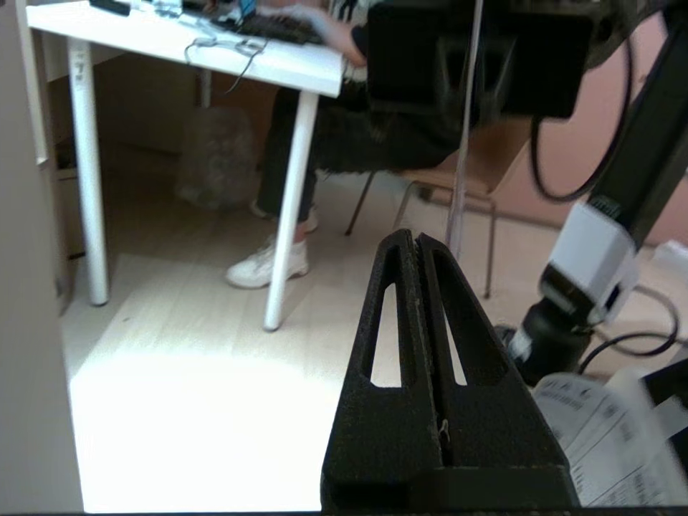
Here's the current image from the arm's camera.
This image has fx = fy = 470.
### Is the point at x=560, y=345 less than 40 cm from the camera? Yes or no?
no

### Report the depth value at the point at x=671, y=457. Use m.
0.230 m

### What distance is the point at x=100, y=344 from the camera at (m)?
1.163 m

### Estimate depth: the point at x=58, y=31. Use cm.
89.2 cm

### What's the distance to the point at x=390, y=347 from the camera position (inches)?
55.7 in

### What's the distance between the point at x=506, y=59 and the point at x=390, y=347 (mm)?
1255 mm

